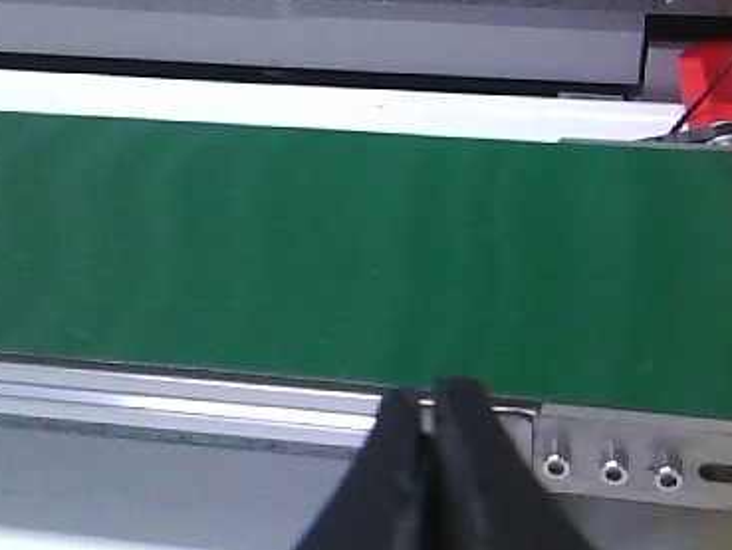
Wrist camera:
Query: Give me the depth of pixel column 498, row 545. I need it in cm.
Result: 8.0 centimetres
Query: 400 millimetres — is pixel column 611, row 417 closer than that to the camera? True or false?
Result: True
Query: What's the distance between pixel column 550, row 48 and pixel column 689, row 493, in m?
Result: 0.356 metres
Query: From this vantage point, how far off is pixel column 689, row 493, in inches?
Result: 9.8 inches
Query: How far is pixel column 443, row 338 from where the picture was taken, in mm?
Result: 281 millimetres
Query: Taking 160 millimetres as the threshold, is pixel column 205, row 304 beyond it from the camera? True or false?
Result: True
